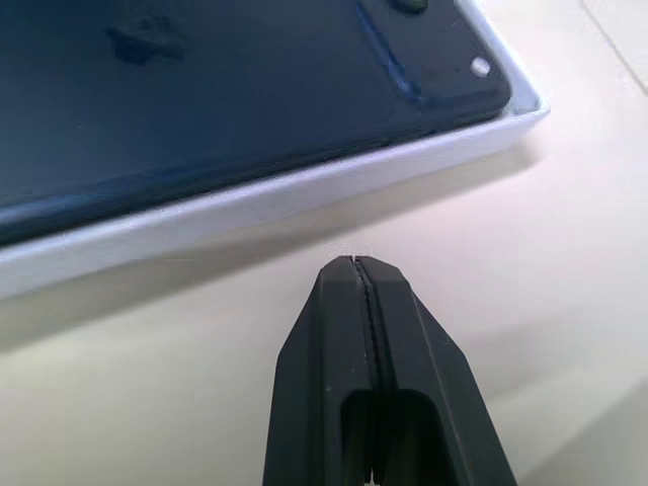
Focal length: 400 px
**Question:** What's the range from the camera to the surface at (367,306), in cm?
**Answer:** 7.3 cm

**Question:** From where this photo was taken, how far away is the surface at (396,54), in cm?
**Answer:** 12.3 cm

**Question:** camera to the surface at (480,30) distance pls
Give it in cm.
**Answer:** 14.3 cm

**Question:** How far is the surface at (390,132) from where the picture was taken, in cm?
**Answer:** 11.4 cm

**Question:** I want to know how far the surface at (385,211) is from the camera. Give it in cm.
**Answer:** 12.6 cm

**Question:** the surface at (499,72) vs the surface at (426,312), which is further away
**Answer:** the surface at (499,72)

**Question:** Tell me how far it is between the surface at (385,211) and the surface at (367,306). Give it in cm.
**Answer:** 5.9 cm

